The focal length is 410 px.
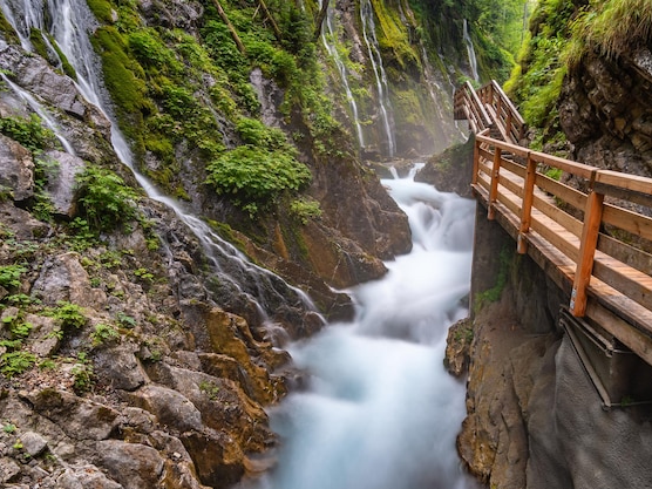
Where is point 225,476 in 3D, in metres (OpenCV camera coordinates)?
(-1.20, 2.80, 4.95)

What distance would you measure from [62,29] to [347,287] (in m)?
8.36

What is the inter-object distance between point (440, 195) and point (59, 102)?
13.0 m

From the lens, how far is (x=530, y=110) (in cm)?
898

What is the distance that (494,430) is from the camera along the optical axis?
535 centimetres

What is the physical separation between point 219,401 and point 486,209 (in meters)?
5.49

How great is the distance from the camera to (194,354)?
5.65 metres

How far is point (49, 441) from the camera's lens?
340 centimetres

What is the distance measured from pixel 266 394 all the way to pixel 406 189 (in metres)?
12.1

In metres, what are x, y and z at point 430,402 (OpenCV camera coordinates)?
(1.89, 2.85, 7.25)

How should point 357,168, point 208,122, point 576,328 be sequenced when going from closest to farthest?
point 576,328 → point 208,122 → point 357,168

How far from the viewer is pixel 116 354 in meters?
4.38

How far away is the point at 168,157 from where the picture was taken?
8854 millimetres

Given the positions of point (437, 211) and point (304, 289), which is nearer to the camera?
point (304, 289)

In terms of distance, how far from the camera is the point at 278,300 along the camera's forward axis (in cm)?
819

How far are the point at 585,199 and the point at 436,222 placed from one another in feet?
37.3

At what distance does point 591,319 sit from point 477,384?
3.27 m

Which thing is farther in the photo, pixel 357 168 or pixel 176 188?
pixel 357 168

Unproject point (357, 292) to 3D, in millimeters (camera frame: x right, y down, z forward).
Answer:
(790, 1208, 10220)

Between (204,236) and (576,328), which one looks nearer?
(576,328)

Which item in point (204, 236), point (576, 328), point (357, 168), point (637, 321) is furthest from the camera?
point (357, 168)

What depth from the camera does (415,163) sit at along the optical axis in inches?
837

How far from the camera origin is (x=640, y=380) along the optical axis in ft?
10.3
